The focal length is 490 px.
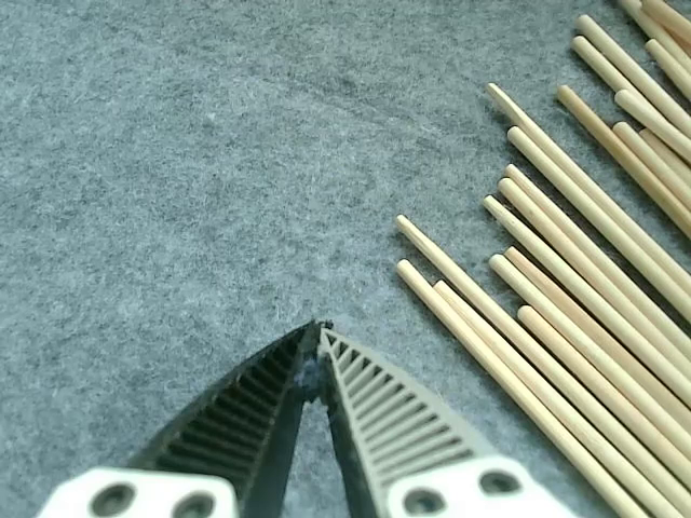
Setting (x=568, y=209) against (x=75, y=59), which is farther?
(x=75, y=59)

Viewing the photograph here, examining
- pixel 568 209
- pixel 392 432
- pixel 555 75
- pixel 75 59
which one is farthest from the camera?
pixel 75 59

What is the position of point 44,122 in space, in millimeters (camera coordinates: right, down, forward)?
(-128, -59, 208)

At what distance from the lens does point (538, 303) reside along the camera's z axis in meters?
0.159

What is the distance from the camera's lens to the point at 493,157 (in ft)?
0.607

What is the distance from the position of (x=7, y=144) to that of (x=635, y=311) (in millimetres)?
248

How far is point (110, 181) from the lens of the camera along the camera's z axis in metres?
0.194

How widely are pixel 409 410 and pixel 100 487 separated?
0.054 meters

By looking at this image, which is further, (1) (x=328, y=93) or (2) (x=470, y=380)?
(1) (x=328, y=93)

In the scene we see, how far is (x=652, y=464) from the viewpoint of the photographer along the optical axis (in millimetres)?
140

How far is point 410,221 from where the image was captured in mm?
175

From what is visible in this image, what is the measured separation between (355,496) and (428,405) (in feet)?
0.070

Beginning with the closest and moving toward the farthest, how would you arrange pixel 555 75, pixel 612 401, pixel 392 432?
pixel 392 432
pixel 612 401
pixel 555 75

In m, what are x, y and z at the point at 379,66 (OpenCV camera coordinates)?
(0.014, -0.083, 0.207)

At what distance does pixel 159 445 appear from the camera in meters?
0.083

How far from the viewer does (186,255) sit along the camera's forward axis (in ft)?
0.588

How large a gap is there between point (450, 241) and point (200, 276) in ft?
0.297

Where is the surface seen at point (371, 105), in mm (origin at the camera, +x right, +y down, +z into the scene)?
(11, -64, 199)

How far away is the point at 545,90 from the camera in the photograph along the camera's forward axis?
0.639ft

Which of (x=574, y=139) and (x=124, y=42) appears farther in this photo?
(x=124, y=42)

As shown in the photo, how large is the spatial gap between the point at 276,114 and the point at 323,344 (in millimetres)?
116

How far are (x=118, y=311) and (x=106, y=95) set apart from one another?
0.101 m

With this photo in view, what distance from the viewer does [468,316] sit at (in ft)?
0.523
